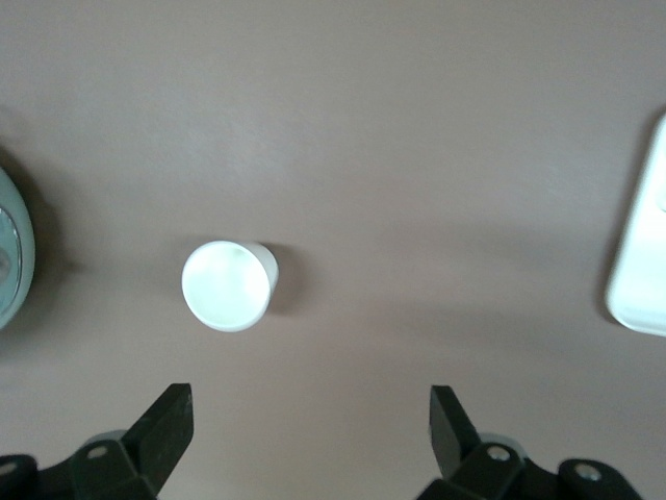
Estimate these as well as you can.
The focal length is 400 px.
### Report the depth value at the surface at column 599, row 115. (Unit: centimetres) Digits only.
38.0

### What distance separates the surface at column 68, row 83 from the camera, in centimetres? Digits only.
41.3

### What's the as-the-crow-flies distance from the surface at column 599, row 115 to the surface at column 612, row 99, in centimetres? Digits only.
1.7

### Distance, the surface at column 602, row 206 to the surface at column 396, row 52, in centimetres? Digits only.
25.1

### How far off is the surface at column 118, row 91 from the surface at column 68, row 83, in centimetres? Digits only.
5.4

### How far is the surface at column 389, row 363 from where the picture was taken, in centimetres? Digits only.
43.5

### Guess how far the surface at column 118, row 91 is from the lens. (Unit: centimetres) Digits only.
41.1

